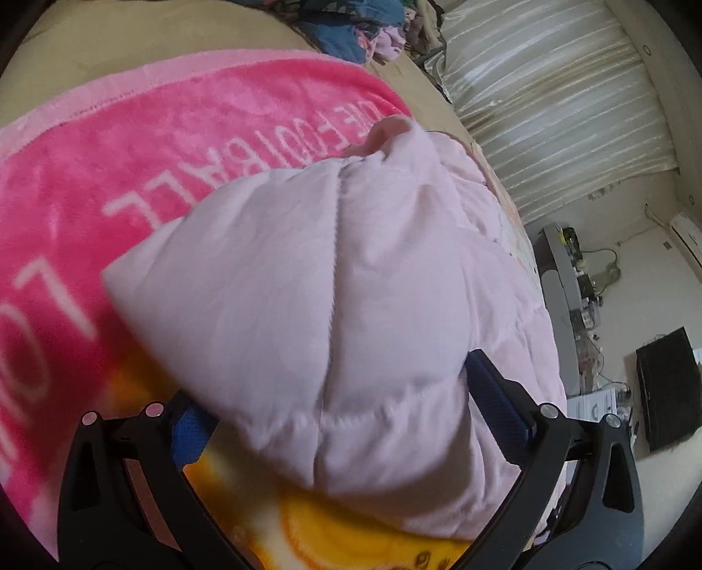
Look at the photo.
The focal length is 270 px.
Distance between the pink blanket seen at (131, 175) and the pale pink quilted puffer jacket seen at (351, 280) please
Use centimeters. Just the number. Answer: 14.6
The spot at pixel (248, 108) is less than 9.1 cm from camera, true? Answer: no
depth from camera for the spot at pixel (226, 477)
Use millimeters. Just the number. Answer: 92
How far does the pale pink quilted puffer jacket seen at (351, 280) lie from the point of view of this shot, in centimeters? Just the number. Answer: 6.6
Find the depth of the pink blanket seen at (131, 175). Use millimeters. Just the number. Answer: 108
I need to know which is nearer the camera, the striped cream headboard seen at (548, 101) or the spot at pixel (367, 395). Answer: spot at pixel (367, 395)
